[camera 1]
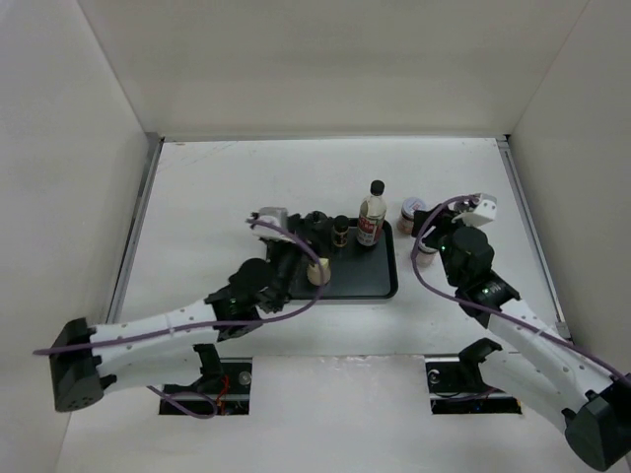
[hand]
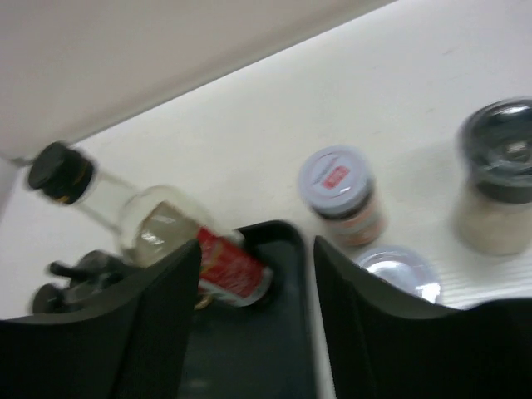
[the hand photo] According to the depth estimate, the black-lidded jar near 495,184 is 19 cm from the camera.
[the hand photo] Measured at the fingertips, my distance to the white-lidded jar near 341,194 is 14 cm.
